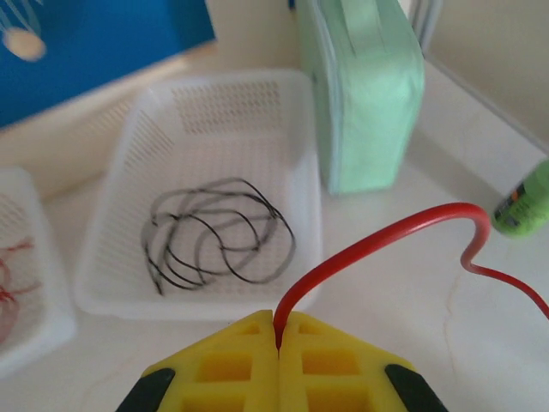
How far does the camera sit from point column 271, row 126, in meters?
The camera is separated from point column 271, row 126 by 0.550 meters.
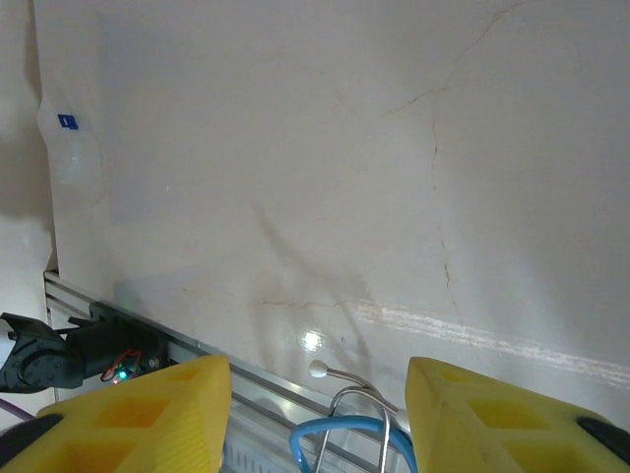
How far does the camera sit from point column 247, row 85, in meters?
The camera is separated from point column 247, row 85 by 0.328 meters.
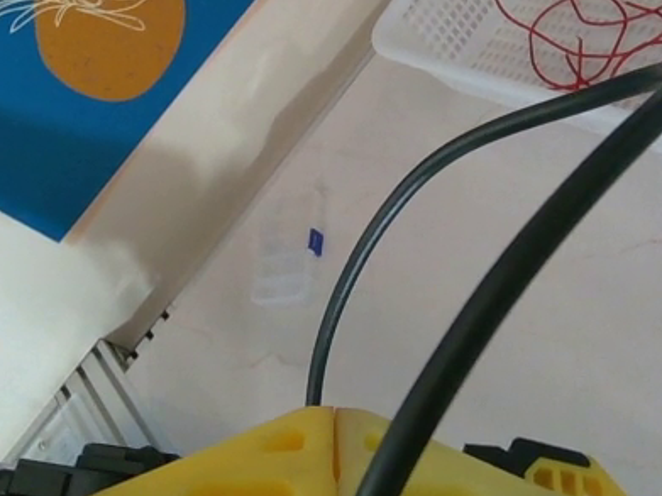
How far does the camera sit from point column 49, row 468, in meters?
The camera is separated from point column 49, row 468 by 0.308 meters.
